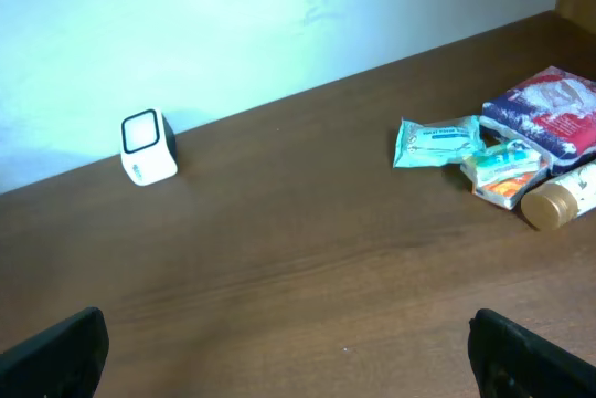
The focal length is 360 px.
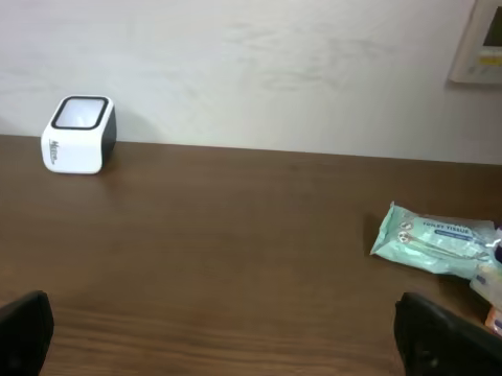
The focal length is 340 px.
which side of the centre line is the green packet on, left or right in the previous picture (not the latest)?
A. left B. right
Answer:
B
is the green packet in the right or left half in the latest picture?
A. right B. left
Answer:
A
